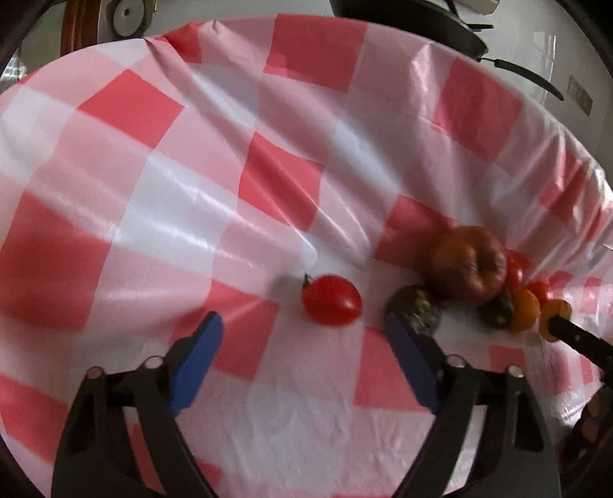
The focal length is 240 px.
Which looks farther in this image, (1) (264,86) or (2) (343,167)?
(2) (343,167)

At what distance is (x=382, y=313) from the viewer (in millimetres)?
155

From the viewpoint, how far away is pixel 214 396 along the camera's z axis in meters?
0.105

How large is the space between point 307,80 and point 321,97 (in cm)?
1.5

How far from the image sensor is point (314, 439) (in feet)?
0.314

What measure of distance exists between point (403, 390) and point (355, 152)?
0.509 feet

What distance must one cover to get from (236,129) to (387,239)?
0.135m

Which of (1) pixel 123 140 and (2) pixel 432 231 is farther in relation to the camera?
(2) pixel 432 231

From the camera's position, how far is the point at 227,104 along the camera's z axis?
0.413ft

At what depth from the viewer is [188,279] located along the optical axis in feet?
0.363

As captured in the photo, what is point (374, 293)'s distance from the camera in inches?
6.50

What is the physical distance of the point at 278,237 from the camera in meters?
0.152

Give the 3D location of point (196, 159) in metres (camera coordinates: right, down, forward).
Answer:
(-0.063, -0.053, 0.117)

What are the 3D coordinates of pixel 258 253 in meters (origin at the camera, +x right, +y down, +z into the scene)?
(-0.030, 0.000, 0.143)

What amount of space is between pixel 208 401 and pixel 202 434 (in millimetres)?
20

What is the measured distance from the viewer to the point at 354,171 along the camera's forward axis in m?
0.152

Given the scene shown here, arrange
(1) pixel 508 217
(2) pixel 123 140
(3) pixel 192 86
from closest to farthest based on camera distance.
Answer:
(2) pixel 123 140, (3) pixel 192 86, (1) pixel 508 217
